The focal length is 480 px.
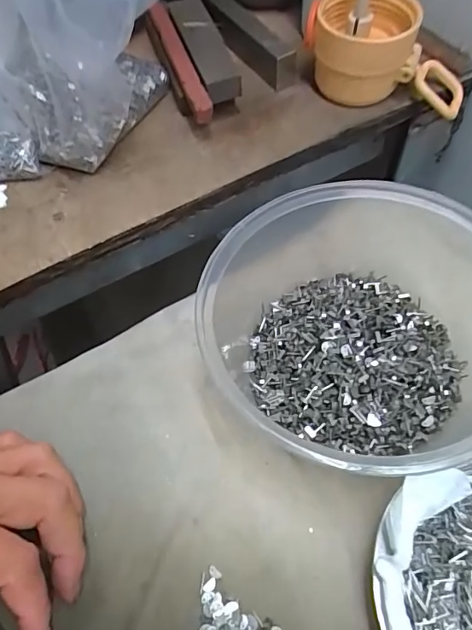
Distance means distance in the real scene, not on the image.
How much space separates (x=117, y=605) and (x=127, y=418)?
8.8 centimetres

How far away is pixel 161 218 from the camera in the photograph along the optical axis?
30.0 cm

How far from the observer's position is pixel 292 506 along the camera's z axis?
22.7 cm

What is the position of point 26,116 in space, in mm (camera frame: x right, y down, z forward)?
(-136, -128, 310)

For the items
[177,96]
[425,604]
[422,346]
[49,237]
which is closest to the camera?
[425,604]

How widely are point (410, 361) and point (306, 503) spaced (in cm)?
8.6

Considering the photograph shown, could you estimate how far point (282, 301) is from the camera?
27.0cm

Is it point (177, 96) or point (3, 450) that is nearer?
point (3, 450)

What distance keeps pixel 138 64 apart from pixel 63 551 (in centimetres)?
30.9

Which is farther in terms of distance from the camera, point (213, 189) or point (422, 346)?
point (213, 189)

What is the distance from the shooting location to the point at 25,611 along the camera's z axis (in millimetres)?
188

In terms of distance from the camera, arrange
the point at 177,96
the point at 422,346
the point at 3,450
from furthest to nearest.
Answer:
the point at 177,96 > the point at 422,346 > the point at 3,450

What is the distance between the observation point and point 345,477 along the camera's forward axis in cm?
23.3

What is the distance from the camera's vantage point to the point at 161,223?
0.992 ft

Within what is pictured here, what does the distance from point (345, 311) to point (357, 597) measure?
5.25 inches

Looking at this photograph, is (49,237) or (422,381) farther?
(49,237)

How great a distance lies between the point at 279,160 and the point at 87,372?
0.602 ft

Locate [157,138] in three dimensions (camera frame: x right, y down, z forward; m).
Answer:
(-0.054, -0.121, 0.333)

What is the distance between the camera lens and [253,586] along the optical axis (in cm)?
21.0

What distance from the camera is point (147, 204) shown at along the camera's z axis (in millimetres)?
302

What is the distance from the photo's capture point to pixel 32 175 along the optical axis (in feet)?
1.04

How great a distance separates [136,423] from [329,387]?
10.4 cm

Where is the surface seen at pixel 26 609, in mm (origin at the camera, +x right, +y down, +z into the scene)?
(-85, 120, 188)
